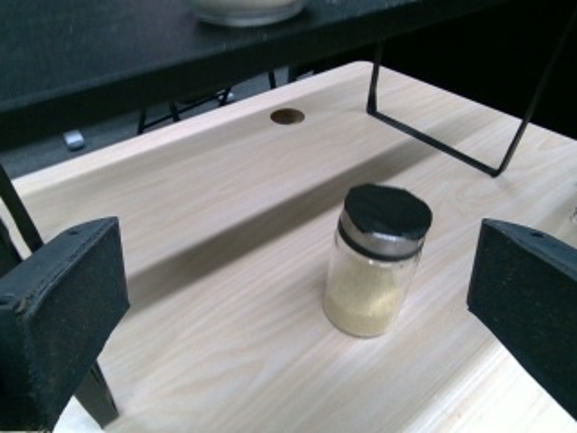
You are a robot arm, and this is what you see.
The surface at <94, 116> is at a depth of 13.6 centimeters.
Between the surface at <489, 392> and the surface at <511, 168>, the nearer to the camera turns out to be the surface at <489, 392>.
Taking depth into account, the surface at <170, 190> and the surface at <94, 116> are 30.3 centimeters apart.
The distance of the surface at <511, 168> from the surface at <489, 392> is about 29.7 centimeters.
The surface at <318, 338> and the surface at <536, 246> differ in depth, and the closer of them is the surface at <536, 246>.
Of the surface at <170, 190> and the surface at <507, 399>, the shallower in depth is the surface at <507, 399>.
